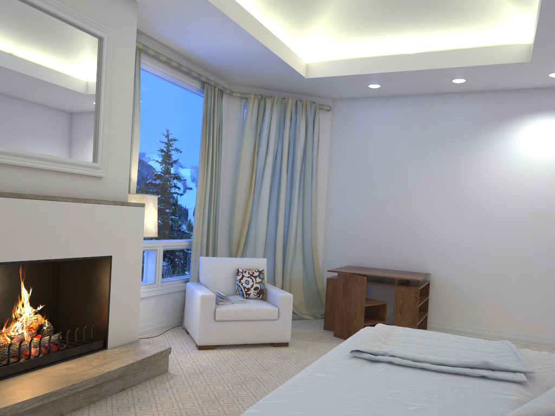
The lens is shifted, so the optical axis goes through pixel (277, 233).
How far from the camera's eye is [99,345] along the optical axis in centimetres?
307

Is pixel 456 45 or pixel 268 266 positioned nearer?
pixel 456 45

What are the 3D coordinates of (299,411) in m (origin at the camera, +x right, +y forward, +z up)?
(0.07, 1.42, -0.53)

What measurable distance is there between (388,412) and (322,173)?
4300mm

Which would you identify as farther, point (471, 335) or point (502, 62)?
point (471, 335)

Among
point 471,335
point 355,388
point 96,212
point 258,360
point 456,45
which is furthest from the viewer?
point 471,335

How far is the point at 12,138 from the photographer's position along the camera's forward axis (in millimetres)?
2514

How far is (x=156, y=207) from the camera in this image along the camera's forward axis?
144 inches

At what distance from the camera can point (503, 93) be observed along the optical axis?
480cm

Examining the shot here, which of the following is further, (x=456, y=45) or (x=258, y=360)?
(x=456, y=45)

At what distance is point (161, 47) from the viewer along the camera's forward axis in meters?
4.12

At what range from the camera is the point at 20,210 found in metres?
2.48

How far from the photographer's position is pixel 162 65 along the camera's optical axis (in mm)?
4138

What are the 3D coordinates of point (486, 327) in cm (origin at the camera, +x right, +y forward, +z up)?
(213, 487, -95)

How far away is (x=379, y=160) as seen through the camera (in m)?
5.33

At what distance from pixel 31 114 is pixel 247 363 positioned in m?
2.17

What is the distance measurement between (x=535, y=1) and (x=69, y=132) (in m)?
3.41

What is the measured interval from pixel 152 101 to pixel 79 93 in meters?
1.34

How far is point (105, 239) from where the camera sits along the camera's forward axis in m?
3.04

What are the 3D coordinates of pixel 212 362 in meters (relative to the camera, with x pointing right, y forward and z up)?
(-0.48, 3.52, -0.95)

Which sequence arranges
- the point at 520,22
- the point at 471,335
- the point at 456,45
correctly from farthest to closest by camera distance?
1. the point at 471,335
2. the point at 456,45
3. the point at 520,22

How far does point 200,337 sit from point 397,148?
2.98 m

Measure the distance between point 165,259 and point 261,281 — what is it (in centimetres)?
91
